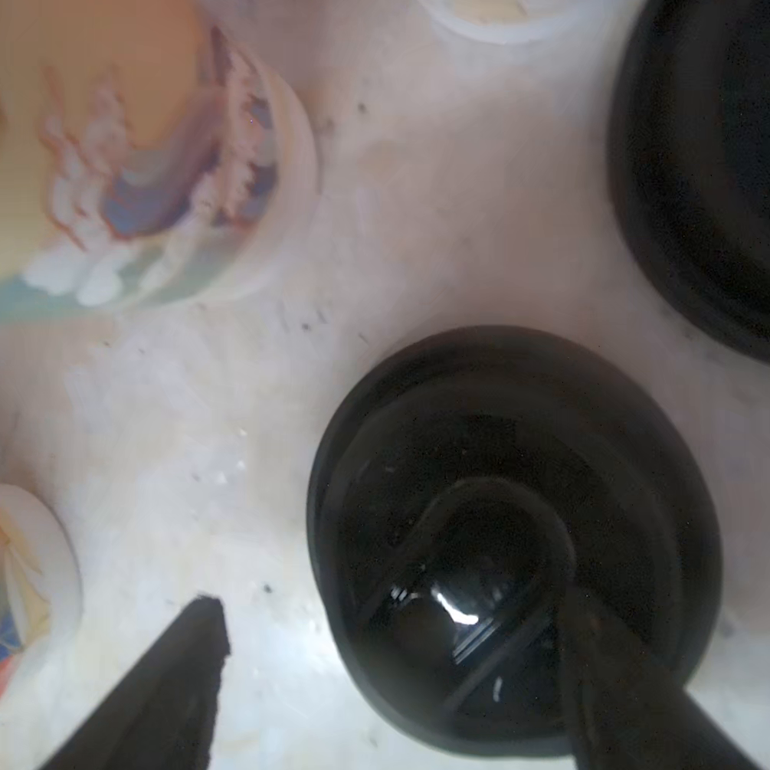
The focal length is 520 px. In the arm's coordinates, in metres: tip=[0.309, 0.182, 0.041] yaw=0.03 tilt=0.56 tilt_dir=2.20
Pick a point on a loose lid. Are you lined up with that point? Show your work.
Loose lid: pixel (440, 499)
Going straight down, the gripper lands at: (406, 613)
Gap right in the picture ≈ 0.008 m
Gap up in the picture ≈ 0.023 m
Picture right, in the arm's axes = (cos(yaw), sin(yaw)) = (cos(0.03), sin(0.03)) = (1.000, 0.030)
Picture up, in the arm's axes = (-sin(yaw), cos(yaw)) = (-0.030, 1.000)
Move = gap right × picture right + gap up × picture up = 0.008 × (1.000, 0.030) + 0.023 × (-0.030, 1.000) = (0.007, 0.023) m
Goal = tip + move = (0.309, 0.182) + (0.007, 0.023) = (0.316, 0.205) m
Length of the move = √(0.007² + 0.023²) = 0.024 m
Lined up (within 0.02 m)? 0.024 ≥ 0.02, so no
